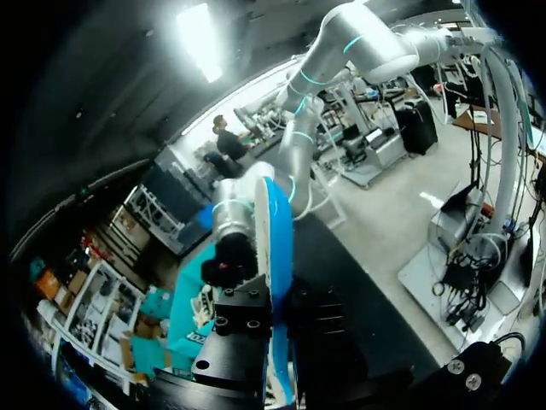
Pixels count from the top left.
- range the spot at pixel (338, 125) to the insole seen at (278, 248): 3.31 metres
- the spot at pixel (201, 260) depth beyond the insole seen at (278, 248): 0.65 metres
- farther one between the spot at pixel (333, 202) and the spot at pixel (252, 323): The spot at pixel (333, 202)
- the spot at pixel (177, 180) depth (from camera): 1.62 metres
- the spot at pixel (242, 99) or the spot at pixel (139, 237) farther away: The spot at pixel (242, 99)
